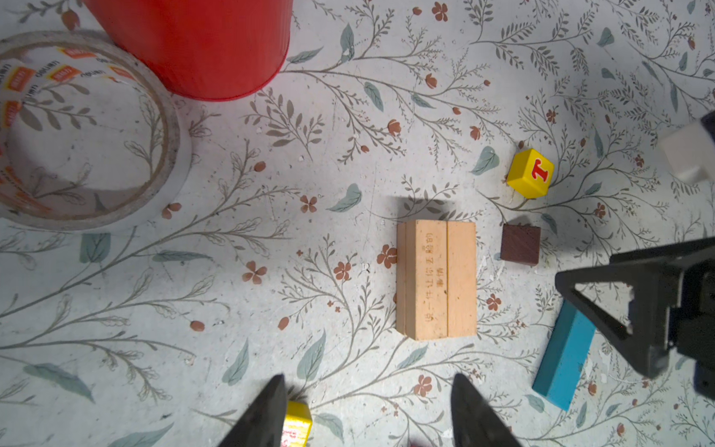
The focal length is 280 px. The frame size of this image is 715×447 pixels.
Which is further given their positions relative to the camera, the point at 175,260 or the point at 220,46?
the point at 175,260

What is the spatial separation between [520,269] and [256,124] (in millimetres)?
243

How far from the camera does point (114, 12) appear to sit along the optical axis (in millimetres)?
126

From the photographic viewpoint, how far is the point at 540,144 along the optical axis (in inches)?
10.57

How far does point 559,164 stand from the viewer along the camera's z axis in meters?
0.274

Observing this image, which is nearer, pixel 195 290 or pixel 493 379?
pixel 195 290

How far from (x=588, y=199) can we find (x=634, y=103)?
0.458 ft

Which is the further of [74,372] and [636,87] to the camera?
[636,87]

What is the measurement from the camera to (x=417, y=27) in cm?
23.7

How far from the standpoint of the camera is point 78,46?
0.483ft

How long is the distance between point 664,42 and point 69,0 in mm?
581

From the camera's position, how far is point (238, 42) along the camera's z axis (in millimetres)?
146

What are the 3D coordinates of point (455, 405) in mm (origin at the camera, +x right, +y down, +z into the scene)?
(31, 53, 87)

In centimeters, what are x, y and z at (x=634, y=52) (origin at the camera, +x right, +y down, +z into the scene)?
(32.5, -18.7, 32.4)

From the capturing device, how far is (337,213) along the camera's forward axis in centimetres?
20.4

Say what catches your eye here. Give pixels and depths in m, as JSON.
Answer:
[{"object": "tape roll", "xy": [72, 128], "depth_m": 0.163}]

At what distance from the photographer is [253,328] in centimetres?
18.2

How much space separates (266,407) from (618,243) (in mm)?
372
